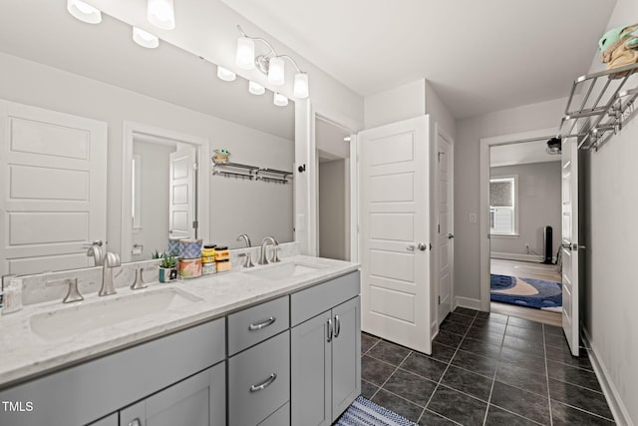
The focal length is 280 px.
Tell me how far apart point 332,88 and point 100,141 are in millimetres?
1860

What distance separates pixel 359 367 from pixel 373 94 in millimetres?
2465

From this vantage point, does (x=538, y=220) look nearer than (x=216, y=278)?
No

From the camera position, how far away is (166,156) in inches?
55.1

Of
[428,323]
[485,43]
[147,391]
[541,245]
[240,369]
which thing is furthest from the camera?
[541,245]

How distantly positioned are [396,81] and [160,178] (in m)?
2.17

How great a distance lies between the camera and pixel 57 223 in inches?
42.4

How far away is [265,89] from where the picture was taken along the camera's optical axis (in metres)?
1.91

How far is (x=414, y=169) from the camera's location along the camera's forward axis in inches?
95.7

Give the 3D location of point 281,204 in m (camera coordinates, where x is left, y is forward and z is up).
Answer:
(0.28, 2.05, 0.07)

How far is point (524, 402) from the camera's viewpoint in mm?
1756

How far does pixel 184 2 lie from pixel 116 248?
1276mm

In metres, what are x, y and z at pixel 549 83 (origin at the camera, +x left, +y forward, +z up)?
(-2.16, 2.60, 1.21)

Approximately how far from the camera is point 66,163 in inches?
42.8

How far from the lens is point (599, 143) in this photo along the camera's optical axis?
194cm

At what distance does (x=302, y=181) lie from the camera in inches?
84.8

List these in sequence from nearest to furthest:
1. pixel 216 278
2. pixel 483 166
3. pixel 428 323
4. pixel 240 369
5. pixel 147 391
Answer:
pixel 147 391 < pixel 240 369 < pixel 216 278 < pixel 428 323 < pixel 483 166

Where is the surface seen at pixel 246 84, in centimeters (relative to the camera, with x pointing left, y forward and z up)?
(47, 180, 83)

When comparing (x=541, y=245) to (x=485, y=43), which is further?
(x=541, y=245)

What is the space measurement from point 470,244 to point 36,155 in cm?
384

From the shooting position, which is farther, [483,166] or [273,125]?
[483,166]

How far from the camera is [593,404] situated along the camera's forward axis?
173 centimetres

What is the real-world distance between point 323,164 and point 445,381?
2.38 m
